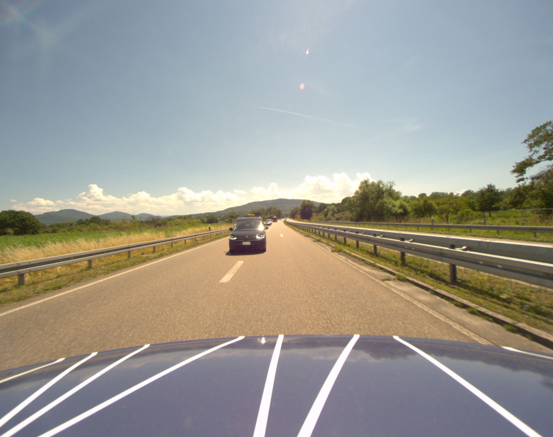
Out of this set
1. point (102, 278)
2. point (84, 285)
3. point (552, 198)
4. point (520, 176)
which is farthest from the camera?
point (520, 176)

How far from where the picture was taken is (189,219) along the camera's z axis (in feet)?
259

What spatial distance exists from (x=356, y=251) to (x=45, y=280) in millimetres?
11236

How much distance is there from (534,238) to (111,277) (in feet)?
65.3

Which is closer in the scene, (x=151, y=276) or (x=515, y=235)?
(x=151, y=276)

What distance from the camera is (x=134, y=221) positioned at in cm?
6270

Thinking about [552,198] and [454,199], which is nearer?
[552,198]

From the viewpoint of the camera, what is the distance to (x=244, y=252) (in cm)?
1193

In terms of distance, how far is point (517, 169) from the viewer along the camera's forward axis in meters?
28.9

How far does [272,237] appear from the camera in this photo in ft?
70.7

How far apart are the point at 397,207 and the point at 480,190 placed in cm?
5145

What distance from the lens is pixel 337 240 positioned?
15621mm

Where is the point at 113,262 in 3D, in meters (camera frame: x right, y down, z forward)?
(-7.05, 1.93, 9.82)

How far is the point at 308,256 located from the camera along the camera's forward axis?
979 centimetres

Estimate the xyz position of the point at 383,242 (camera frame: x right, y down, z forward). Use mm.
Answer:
(4238, 938, 8734)

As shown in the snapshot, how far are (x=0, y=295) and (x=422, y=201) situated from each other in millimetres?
49382

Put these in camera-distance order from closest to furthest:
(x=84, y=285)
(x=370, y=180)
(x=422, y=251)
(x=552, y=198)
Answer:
(x=422, y=251) → (x=84, y=285) → (x=552, y=198) → (x=370, y=180)

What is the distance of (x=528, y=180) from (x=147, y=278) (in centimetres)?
4204

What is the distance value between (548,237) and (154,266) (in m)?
20.5

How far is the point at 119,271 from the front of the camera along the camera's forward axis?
8.04 meters

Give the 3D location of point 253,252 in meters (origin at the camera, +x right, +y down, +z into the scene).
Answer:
(-1.23, 1.80, 11.92)

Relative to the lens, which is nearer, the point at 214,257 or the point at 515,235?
the point at 214,257

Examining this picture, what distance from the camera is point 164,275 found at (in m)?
7.42
